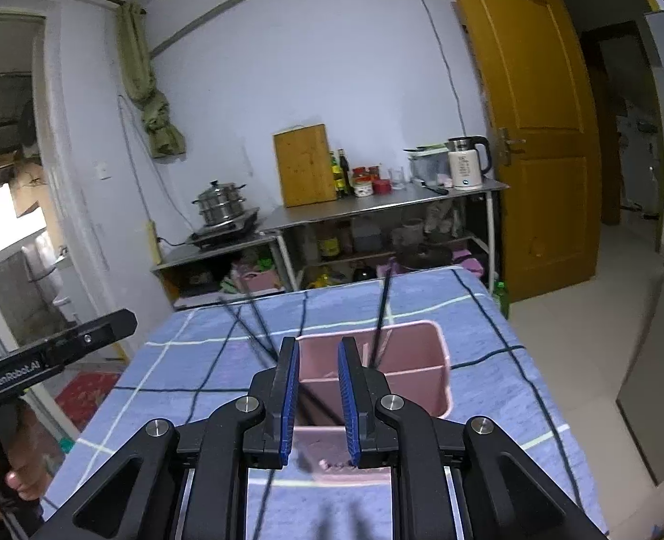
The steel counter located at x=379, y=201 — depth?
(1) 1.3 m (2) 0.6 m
1

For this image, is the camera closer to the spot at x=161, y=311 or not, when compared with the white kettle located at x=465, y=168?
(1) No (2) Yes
1

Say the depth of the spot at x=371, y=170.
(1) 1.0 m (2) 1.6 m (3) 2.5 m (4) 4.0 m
2

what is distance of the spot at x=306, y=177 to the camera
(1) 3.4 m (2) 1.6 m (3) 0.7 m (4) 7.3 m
2

